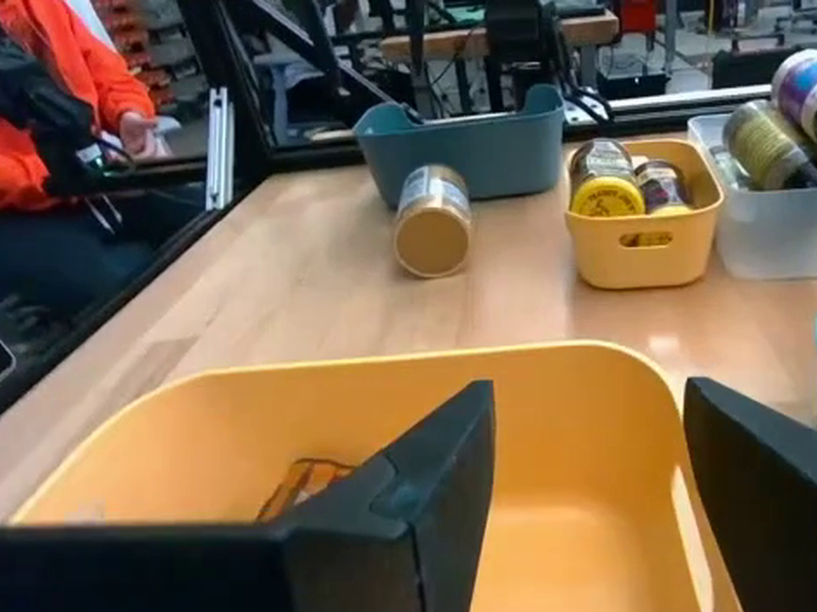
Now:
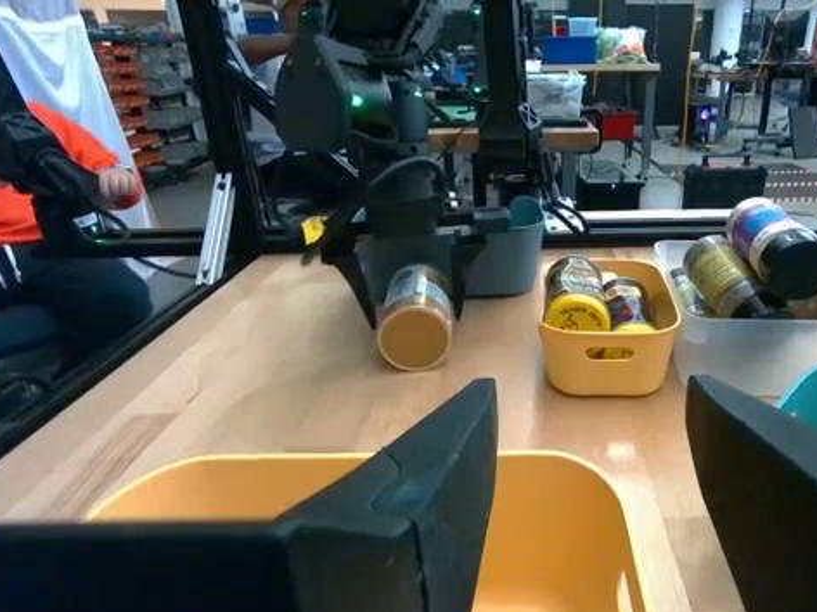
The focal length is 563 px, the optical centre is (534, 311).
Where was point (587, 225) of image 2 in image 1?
[611, 113]
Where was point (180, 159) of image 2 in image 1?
[190, 95]
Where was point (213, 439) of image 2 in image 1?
[236, 359]
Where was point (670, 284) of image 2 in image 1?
[709, 161]
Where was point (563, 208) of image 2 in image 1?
[584, 96]
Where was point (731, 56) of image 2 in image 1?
out of view
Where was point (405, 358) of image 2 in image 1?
[425, 264]
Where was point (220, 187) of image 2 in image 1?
[217, 104]
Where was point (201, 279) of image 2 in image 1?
[211, 203]
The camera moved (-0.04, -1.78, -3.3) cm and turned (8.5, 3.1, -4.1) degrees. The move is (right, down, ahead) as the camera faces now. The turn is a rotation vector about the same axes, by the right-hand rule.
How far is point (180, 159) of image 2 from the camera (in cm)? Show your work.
Same point in image 1: (190, 95)
Lens distortion: small
Corrected for the turn = (190, 95) rotated by (-8.5, -3.1, 4.1) degrees = (178, 156)
Shift in y = 156 - 159 = -3 px, too small to triangulate
Depth by eye ≈ 382.3 cm
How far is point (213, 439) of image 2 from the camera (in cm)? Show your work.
Same point in image 1: (236, 359)
Lens distortion: small
Corrected for the turn = (236, 359) rotated by (-8.5, -3.1, 4.1) degrees = (183, 424)
Shift in x = 183 - 213 = -30 px
Pixels from centre = 183 - 534 = -351 px
Depth = (focal length × move right - pixels from centre × move ahead) / shift = (563 × (-0.04) - (-351) × (-3.3)) / (-30) = (-22.52 - 1158.3) / (-30) = -1180.82 / (-30) = 39.4 cm
